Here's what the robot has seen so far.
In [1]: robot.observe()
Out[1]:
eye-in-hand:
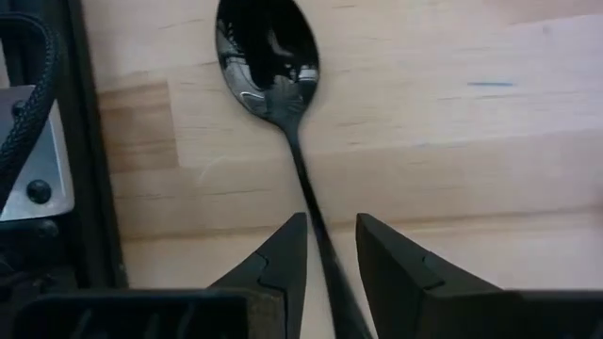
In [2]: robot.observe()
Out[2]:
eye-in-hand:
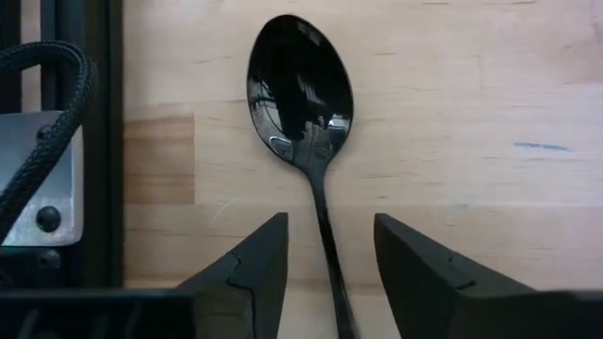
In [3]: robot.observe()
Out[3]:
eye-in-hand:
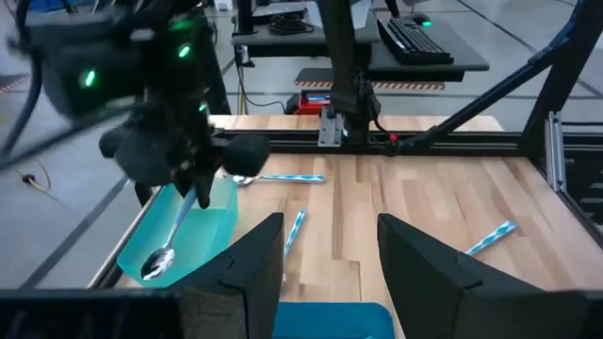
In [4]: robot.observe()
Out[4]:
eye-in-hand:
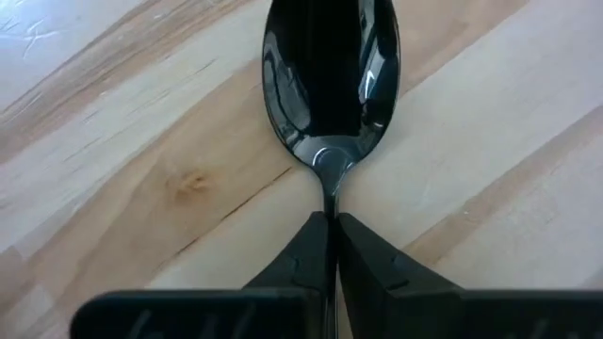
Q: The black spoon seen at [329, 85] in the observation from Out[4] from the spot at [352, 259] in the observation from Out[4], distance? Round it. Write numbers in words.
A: two inches
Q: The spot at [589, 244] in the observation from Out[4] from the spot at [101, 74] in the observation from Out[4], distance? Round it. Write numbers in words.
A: seven inches
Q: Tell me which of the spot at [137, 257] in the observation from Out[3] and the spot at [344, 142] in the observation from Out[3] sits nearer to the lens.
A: the spot at [137, 257] in the observation from Out[3]
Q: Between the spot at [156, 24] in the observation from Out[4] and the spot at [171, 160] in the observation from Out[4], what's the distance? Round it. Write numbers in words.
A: two inches
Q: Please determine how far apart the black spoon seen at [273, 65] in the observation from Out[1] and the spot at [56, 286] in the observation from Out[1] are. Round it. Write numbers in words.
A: five inches
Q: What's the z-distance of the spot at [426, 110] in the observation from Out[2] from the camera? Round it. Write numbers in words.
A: five inches
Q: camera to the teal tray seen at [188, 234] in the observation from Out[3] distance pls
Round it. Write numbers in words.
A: twenty inches
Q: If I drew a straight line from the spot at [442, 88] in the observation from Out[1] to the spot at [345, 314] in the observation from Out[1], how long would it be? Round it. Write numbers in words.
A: four inches
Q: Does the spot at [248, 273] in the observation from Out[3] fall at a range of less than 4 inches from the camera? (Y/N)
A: Y
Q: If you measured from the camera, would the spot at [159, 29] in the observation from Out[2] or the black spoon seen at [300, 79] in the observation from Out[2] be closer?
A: the black spoon seen at [300, 79] in the observation from Out[2]
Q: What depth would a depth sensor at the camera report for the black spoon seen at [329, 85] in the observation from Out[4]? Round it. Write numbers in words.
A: four inches
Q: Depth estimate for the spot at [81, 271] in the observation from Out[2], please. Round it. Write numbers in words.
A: four inches
